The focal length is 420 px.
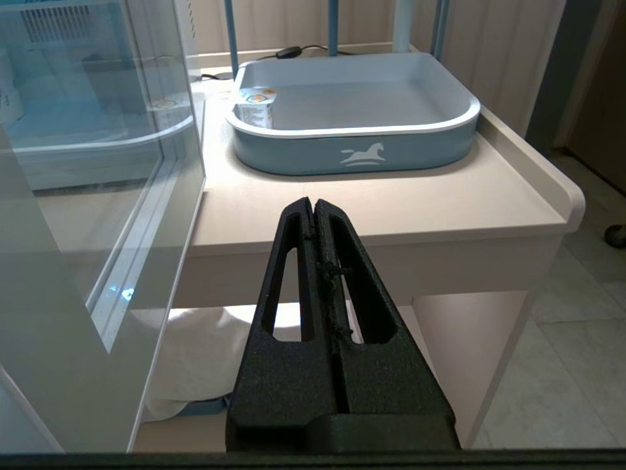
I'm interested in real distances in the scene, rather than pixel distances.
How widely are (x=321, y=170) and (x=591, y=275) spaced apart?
1486mm

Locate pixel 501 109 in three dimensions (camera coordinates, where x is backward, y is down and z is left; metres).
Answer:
(-1.119, -0.320, -0.476)

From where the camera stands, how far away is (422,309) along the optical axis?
0.95 metres

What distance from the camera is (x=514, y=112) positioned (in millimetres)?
1124

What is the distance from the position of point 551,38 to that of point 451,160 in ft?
2.22

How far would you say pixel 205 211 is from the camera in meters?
0.48

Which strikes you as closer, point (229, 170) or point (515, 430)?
point (229, 170)

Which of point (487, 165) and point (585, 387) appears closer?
point (487, 165)

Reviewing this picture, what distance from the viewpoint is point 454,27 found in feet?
3.21

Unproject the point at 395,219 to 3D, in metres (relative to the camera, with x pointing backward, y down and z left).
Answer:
(-0.463, -0.016, -0.087)

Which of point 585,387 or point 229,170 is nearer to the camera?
point 229,170

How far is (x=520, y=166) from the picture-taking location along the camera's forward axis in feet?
1.74

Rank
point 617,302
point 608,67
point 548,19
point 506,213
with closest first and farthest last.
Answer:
point 506,213 < point 548,19 < point 617,302 < point 608,67

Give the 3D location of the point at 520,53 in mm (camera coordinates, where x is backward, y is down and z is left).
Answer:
(-1025, -422, -481)

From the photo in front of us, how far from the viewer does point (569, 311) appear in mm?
1501

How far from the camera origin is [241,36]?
0.97 m

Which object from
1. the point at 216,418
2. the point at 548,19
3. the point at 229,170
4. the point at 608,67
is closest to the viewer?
the point at 229,170

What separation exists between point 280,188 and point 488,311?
0.36m

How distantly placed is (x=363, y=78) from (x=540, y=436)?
3.493ft

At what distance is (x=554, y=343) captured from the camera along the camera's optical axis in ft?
4.61

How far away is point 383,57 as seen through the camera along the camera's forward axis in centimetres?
79.3

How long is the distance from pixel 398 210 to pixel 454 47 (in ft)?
2.33

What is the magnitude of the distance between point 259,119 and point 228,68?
37.3cm
